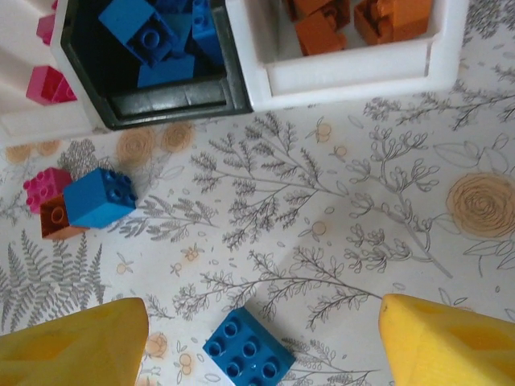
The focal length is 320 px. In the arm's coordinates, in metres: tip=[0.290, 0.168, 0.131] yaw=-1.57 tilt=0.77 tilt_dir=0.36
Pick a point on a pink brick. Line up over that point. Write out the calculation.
Pink brick: pixel (47, 185)
Where the gripper would land: (322, 294)
Gap right in the image ~ -0.224 m
Gap up in the image ~ 0.091 m
Image right, in the arm's axes = (cos(yaw), sin(yaw)) = (cos(-1.57), sin(-1.57)) = (0.001, -1.000)
Image up, in the arm's axes = (-sin(yaw), cos(yaw)) = (1.000, 0.001)
Move = gap right * image right + gap up * image up = -0.224 * (0.001, -1.000) + 0.091 * (1.000, 0.001) = (0.091, 0.224) m
Target = tip + move = (0.290, 0.168) + (0.091, 0.224) = (0.381, 0.392) m
Length of the move = sqrt(0.091**2 + 0.224**2) = 0.242 m
Lined up already (within 0.02 m)? 0.242 >= 0.02, so no
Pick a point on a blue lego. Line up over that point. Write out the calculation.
Blue lego: pixel (251, 357)
Where the gripper would land: (322, 294)
Gap right in the image ~ -0.041 m
Gap up in the image ~ -0.034 m
Image right, in the arm's axes = (cos(yaw), sin(yaw)) = (cos(-1.57), sin(-1.57)) = (0.001, -1.000)
Image up, in the arm's axes = (-sin(yaw), cos(yaw)) = (1.000, 0.001)
Move = gap right * image right + gap up * image up = -0.041 * (0.001, -1.000) + (-0.034) * (1.000, 0.001) = (-0.034, 0.041) m
Target = tip + move = (0.290, 0.168) + (-0.034, 0.041) = (0.256, 0.209) m
Length of the move = sqrt((-0.034)**2 + 0.041**2) = 0.053 m
Lined up already (within 0.02 m)? 0.053 >= 0.02, so no
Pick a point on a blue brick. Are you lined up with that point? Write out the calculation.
Blue brick: pixel (99, 199)
Where the gripper would land: (322, 294)
Gap right in the image ~ -0.154 m
Gap up in the image ~ 0.070 m
Image right, in the arm's axes = (cos(yaw), sin(yaw)) = (cos(-1.57), sin(-1.57)) = (0.001, -1.000)
Image up, in the arm's axes = (-sin(yaw), cos(yaw)) = (1.000, 0.001)
Move = gap right * image right + gap up * image up = -0.154 * (0.001, -1.000) + 0.070 * (1.000, 0.001) = (0.070, 0.154) m
Target = tip + move = (0.290, 0.168) + (0.070, 0.154) = (0.360, 0.322) m
Length of the move = sqrt(0.070**2 + 0.154**2) = 0.169 m
Lined up (within 0.02 m)? 0.169 >= 0.02, so no
